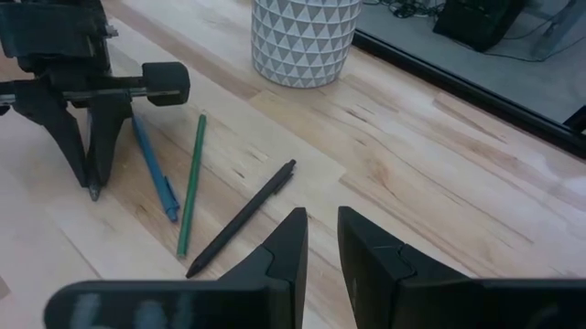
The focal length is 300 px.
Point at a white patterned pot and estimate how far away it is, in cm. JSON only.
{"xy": [302, 27], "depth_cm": 32.5}
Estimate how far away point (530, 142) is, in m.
0.381
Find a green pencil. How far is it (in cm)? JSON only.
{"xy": [196, 161], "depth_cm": 29.4}
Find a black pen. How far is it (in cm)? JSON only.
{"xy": [284, 175], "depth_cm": 29.1}
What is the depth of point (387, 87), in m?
0.421
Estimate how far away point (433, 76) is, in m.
0.435
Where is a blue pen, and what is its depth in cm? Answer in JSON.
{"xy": [161, 182], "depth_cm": 27.2}
